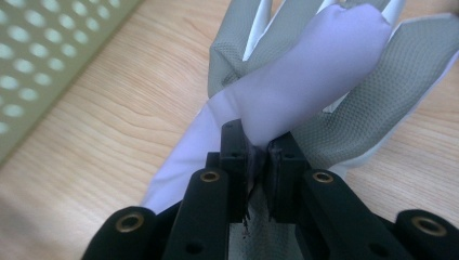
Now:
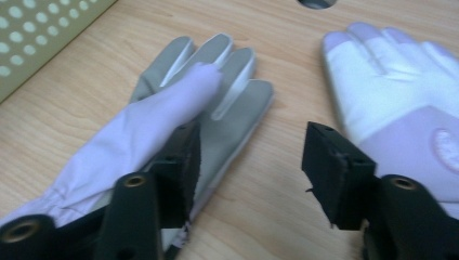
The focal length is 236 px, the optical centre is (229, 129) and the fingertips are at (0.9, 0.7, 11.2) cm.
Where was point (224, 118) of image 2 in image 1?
[343, 108]
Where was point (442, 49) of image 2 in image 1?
out of view
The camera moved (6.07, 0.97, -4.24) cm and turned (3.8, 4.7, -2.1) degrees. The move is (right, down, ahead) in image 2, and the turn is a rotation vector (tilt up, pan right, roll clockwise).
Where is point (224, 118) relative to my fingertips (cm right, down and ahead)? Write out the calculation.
In image 1: (343, 108)
Lens distortion: small
With the camera's turn undone = (343, 108) rotated by (-3.8, -4.7, 2.1) degrees = (320, 128)
Disparity in x = 320 - 224 = 96 px
Pixels from centre = 320 - 229 = 91 px
Depth = (focal length · move right - pixels from centre · move ahead) / disparity = (236 · 6.07 - 91 · (-4.24)) / 96 = (1432.52 - (-385.84)) / 96 = 1818.36 / 96 = 18.9 cm
Right of the camera = (x - centre x) · depth / focal length = (224 - 229) · 18.9 / 236 = -0.4 cm
Down from the camera = (y - centre y) · depth / focal length = (118 - 129) · 18.9 / 236 = -0.9 cm
From the fingertips = (right, down, depth) - fingertips = (-0.4, -0.9, 18.9) - (0.9, 0.7, 11.2) = (-1.3, -1.6, 7.7) cm
Between the fingers? no
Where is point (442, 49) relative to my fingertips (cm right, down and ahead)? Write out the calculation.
In image 1: out of view, so can't triangulate
Estimated depth ≈ 20.2 cm
Right of the camera ≈ 18.4 cm
Down from the camera ≈ -6.9 cm
From the fingertips = (right, down, depth) - fingertips = (18.4, -6.9, 20.2) - (0.9, 0.7, 11.2) = (17.5, -7.6, 9.0) cm
Between the fingers? no
